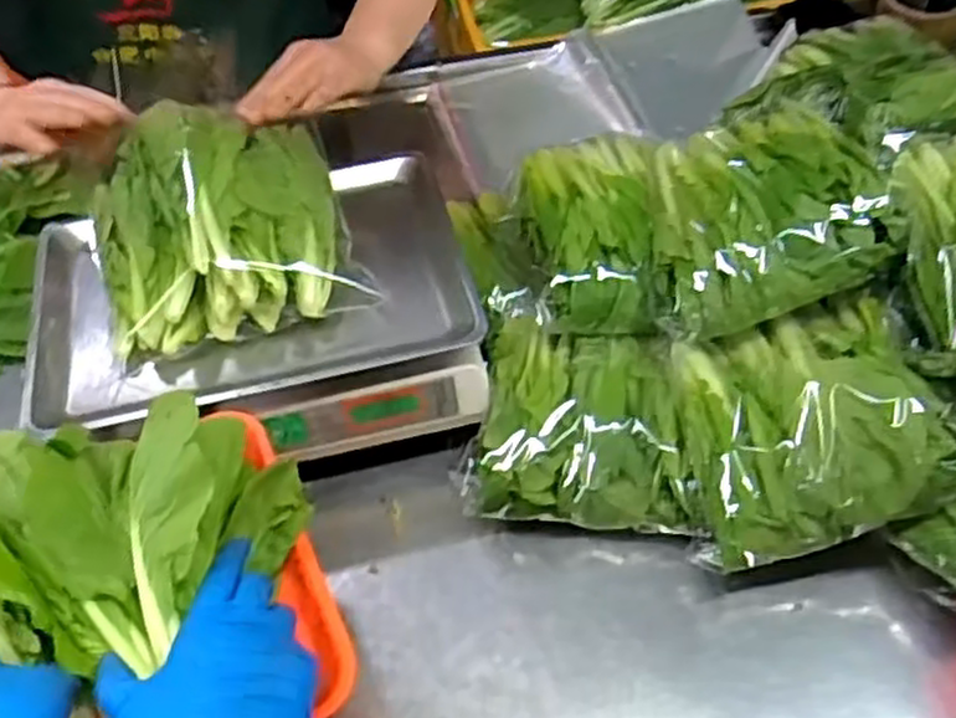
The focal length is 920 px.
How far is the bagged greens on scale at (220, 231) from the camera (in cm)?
73.5
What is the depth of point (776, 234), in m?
0.675
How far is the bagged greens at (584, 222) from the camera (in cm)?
77.0
